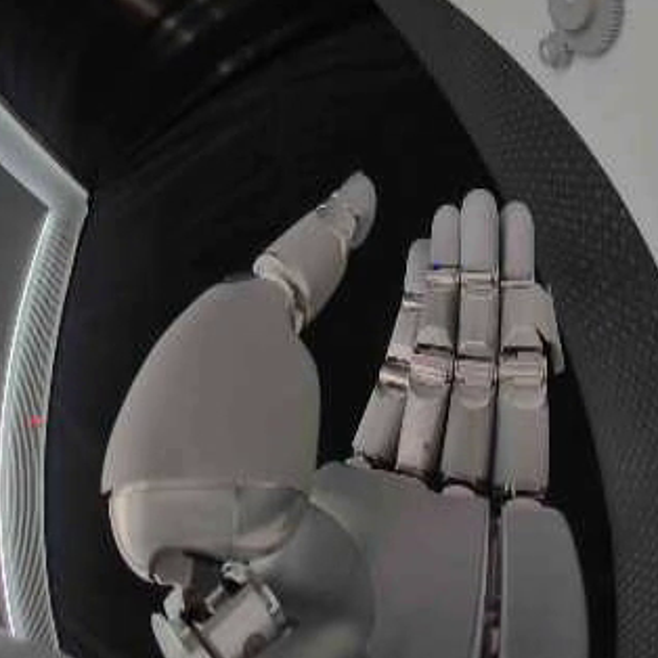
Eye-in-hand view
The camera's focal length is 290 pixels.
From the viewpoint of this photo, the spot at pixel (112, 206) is 125.1 cm away.
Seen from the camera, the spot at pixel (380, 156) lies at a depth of 77.5 cm.
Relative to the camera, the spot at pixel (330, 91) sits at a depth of 90.3 cm.
